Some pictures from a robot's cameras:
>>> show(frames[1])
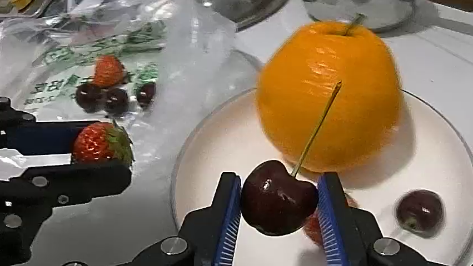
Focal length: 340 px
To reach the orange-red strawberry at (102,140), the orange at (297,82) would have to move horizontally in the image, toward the left.
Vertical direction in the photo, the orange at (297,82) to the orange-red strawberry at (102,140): down.
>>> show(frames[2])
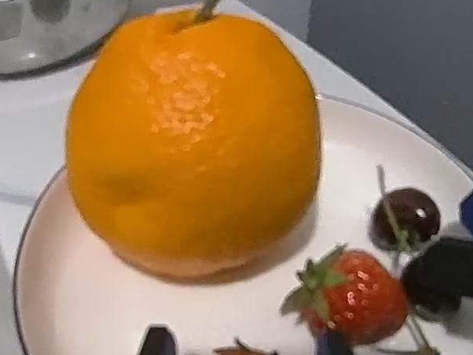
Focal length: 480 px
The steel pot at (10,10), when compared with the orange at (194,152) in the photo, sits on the left.
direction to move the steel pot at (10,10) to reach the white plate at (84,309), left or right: right
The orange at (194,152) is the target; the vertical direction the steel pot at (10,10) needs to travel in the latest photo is down.
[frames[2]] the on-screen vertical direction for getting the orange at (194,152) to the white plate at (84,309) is down
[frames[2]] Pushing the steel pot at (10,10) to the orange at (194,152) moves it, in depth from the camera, closer
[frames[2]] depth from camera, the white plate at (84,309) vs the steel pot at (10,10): closer
